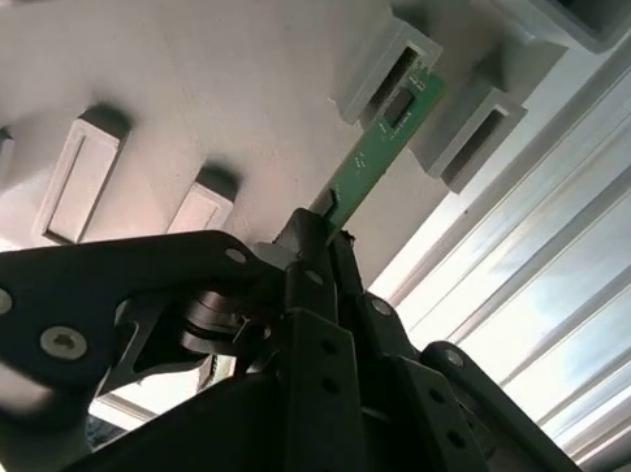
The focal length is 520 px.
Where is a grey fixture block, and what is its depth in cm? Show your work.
Position in the image: (393, 39)
Opposite edges: (348, 123), (416, 28)
Apparent size = √((416 - 348)² + (123 - 28)²) = 117 px
Physical size ≈ 3.5 cm
Depth = focal length · physical size / apparent size = 520 · 3.5 / 117 = 15.6 cm
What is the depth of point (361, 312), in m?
0.126
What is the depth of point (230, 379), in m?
0.089
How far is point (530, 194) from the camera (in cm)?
21.2
